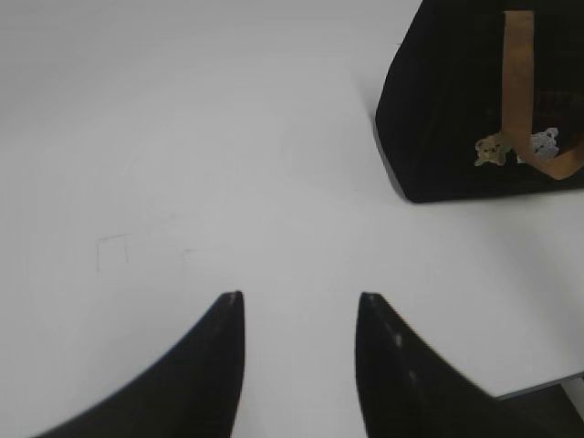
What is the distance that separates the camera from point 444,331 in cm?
35.2

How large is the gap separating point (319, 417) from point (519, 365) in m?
0.154

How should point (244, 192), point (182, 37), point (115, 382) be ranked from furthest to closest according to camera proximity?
point (182, 37), point (244, 192), point (115, 382)

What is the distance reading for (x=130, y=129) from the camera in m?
0.503

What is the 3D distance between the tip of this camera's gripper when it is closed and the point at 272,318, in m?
0.246

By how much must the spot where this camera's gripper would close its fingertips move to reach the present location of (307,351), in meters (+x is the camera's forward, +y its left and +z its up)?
(0.220, -0.007, -0.078)

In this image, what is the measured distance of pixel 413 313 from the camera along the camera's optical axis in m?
0.362

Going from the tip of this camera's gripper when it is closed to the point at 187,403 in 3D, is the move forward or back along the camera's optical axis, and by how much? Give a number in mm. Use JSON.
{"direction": "back", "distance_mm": 51}

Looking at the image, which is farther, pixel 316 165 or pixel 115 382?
pixel 316 165

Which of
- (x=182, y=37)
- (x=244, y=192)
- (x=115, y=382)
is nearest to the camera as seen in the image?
(x=115, y=382)

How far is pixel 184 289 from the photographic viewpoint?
0.374 metres

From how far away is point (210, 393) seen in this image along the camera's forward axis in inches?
3.18

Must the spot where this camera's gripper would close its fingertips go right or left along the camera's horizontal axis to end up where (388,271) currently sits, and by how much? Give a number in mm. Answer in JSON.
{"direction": "right", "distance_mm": 79}

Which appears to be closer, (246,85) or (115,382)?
(115,382)

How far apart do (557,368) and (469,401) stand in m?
0.323

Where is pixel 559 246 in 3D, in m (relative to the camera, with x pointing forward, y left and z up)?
(0.411, -0.241, -0.037)

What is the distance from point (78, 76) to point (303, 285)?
0.404 meters

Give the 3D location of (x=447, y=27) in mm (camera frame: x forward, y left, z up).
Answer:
(343, -116, 136)

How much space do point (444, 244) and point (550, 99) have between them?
150mm

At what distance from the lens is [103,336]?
0.346 m

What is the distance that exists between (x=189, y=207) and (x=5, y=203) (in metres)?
0.172

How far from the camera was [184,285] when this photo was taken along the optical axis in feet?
1.237

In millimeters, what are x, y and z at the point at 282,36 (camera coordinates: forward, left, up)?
(647, 17, 244)

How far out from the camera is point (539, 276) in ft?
1.275

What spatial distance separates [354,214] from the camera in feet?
1.417

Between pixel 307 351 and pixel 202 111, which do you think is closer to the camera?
pixel 307 351

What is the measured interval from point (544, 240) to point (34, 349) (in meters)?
0.438
